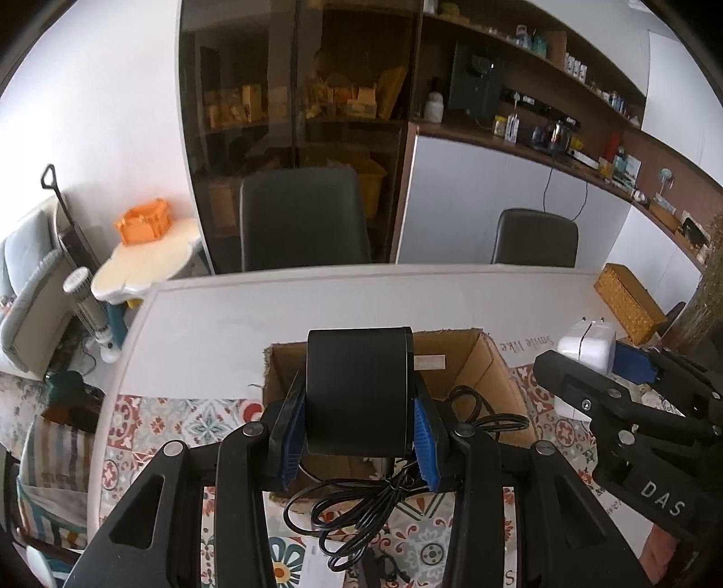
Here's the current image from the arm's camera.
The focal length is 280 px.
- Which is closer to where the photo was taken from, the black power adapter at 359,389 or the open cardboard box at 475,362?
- the black power adapter
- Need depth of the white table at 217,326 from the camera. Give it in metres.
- approx. 0.457 metres
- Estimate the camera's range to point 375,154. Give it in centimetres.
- approx. 100.8 centimetres
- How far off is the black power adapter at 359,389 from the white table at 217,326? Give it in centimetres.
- approx. 43.9 centimetres
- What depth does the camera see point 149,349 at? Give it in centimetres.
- approx. 40.2 centimetres
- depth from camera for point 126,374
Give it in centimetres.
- approx. 35.8 centimetres
